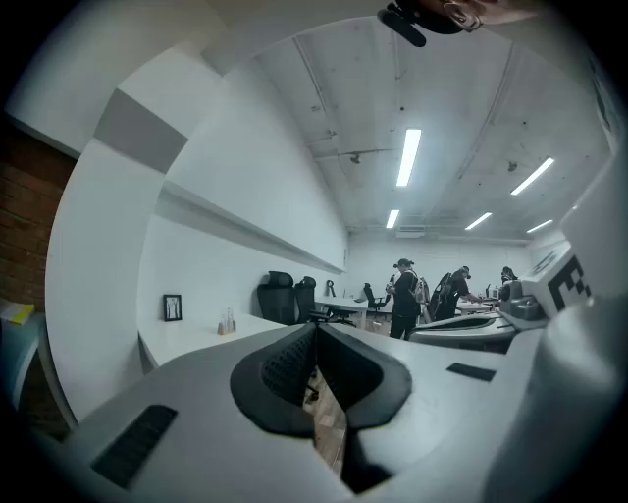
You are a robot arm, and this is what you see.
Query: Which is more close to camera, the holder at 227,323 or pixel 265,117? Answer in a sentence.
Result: The nearer to the camera, of the holder at 227,323 and pixel 265,117, is the holder at 227,323.
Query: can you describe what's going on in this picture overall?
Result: it's a fisheye view of a bright, mostly white office-like room, with dark gripper jaws at the bottom pointing into the scene. a few people in dark clothes and headgear are standing around tables in the background, and there are black office chairs near a white desk along the left wall. long lights hang from the white ceiling and a bit of brick wall shows at the far left.
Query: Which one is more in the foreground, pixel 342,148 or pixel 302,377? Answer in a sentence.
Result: In this photo, of pixel 342,148 and pixel 302,377, the one closer to the camera is pixel 302,377.
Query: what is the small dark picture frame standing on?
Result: the white desk by the wall
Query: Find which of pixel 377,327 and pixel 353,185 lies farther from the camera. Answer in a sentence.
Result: Of pixel 377,327 and pixel 353,185, the camera is farther from pixel 377,327.
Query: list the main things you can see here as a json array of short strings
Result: ["gripper jaws", "white desk", "small dark picture frame", "black office chairs", "people in dark clothes", "ceiling lights", "brick wall", "black and white square marker"]
